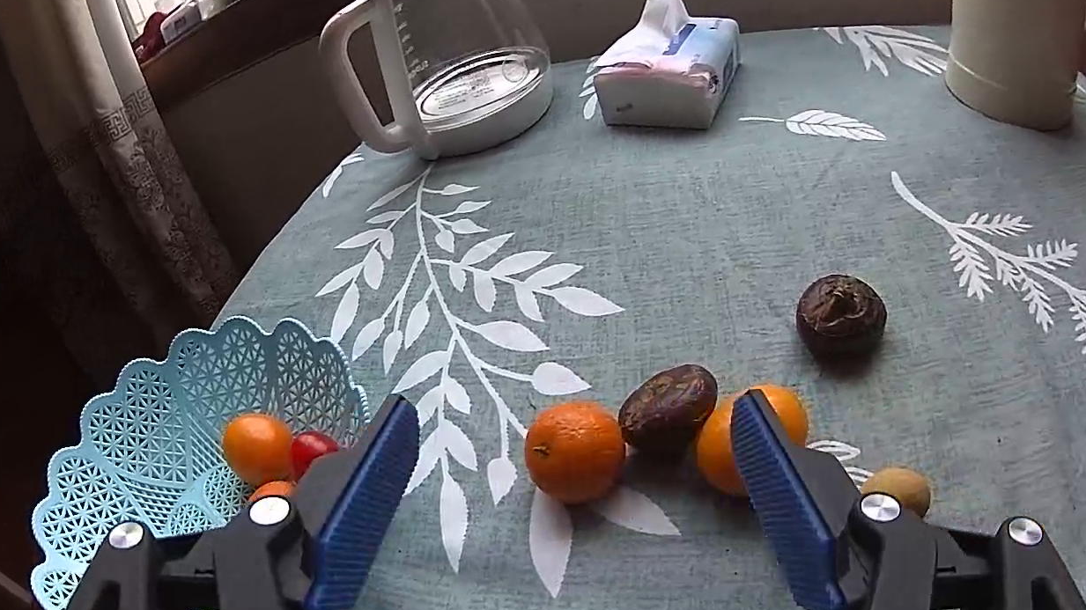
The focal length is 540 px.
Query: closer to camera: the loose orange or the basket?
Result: That would be the loose orange.
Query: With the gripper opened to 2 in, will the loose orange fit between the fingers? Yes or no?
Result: yes
